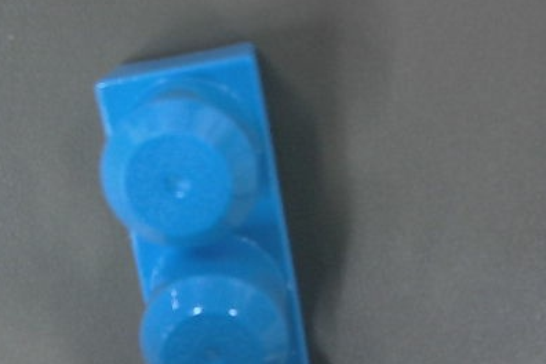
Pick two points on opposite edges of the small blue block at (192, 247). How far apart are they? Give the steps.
Real size: about 2.3 cm
Opposite edges: (137, 257), (285, 232)
Size in the image = sqrt((285 - 137)^2 + (257 - 232)^2) = 150 px
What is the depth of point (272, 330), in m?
0.089
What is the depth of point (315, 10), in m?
0.115
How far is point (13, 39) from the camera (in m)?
0.125
